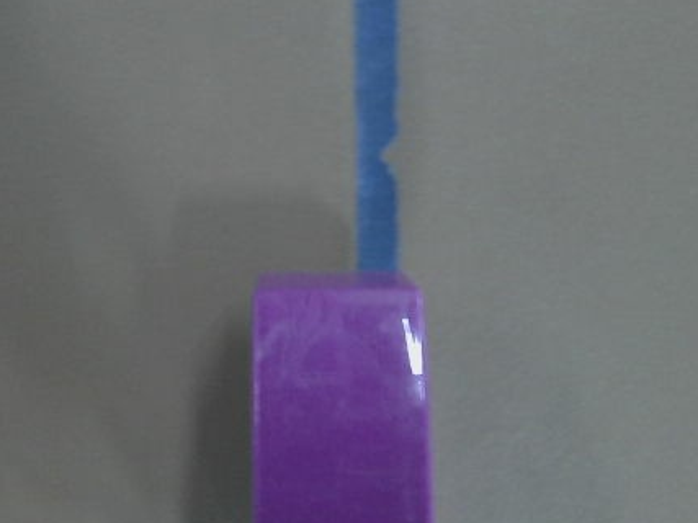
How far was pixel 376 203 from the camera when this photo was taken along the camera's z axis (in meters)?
0.176

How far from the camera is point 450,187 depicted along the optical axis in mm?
178

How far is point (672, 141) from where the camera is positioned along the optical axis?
183 millimetres

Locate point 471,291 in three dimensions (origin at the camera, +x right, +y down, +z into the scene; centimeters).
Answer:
(2.9, 0.7, 18.2)

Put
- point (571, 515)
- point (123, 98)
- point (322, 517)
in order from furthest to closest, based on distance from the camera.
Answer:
1. point (571, 515)
2. point (123, 98)
3. point (322, 517)

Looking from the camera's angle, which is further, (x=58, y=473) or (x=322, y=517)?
(x=58, y=473)

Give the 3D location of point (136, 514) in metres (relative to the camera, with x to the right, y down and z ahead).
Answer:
(-0.051, 0.061, 0.179)

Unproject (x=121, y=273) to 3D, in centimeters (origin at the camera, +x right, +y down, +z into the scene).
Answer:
(-5.2, 0.3, 17.1)

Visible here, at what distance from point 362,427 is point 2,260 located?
0.093 m

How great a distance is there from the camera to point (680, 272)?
0.187 metres

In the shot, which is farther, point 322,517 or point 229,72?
point 229,72

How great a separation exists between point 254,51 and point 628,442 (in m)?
0.129

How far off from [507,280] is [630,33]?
0.062 m

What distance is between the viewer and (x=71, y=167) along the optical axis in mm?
167

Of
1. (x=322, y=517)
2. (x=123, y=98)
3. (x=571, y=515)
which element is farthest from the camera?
(x=571, y=515)

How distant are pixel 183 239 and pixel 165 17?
49 mm

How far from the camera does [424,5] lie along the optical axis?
0.172m

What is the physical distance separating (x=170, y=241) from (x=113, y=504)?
0.065 meters

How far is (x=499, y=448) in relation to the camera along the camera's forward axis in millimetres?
188

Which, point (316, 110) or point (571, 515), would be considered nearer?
point (316, 110)

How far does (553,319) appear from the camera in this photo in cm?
18.5

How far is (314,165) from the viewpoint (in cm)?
17.3
